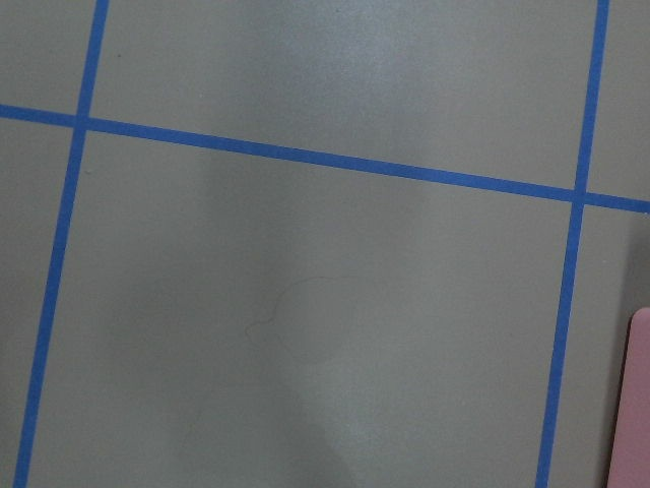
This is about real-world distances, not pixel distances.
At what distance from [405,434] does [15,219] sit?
1.136 ft

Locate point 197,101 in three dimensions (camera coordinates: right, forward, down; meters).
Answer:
(-0.101, 0.369, -0.111)

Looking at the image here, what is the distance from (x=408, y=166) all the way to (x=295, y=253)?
0.373 ft

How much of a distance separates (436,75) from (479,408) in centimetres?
26.6

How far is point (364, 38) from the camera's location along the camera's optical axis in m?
0.374

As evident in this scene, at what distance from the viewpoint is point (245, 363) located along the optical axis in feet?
1.198

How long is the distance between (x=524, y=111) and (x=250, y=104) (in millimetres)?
219

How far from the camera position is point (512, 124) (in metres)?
0.376

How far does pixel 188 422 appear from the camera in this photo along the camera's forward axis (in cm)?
36.2

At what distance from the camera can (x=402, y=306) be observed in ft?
1.214

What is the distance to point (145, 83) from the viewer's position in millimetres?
368

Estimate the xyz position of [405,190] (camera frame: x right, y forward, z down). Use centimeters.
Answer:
(6.3, 37.2, -4.1)

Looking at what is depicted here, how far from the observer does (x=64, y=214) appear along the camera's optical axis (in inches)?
14.33

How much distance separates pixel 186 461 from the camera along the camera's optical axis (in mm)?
362

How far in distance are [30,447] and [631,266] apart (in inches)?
19.33

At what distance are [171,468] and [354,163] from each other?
0.906 ft

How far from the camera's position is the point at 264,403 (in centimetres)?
36.5

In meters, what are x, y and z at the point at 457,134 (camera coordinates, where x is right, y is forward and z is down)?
(0.105, 0.375, -0.086)
